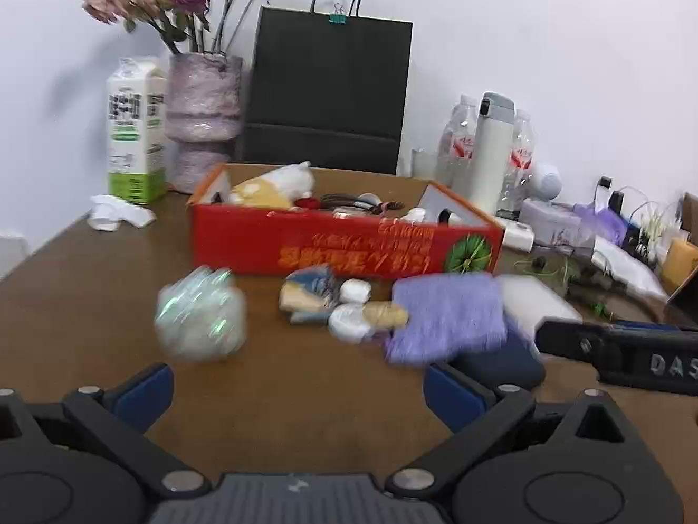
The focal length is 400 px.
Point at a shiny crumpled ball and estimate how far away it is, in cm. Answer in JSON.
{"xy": [201, 313], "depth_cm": 24.9}
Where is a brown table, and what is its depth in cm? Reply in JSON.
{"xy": [65, 295], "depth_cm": 32.6}
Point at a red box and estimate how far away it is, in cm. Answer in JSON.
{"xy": [345, 248], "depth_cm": 38.4}
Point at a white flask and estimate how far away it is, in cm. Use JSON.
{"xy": [490, 152], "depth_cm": 58.1}
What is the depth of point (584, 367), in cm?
28.4
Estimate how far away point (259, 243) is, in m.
0.377
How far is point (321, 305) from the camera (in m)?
0.325
